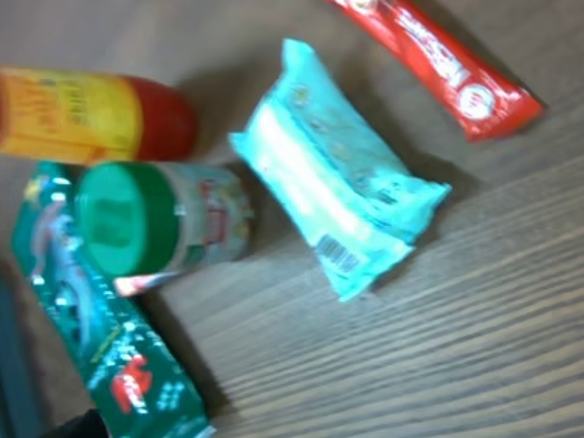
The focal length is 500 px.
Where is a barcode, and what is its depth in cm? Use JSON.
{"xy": [330, 249], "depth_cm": 25.8}
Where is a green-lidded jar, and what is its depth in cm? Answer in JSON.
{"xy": [164, 214], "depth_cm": 26.7}
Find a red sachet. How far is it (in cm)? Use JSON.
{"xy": [493, 106], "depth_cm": 22.5}
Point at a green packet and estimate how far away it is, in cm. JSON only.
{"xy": [141, 389], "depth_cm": 39.6}
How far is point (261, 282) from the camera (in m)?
0.332
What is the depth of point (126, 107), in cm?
30.0
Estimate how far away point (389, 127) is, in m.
0.268
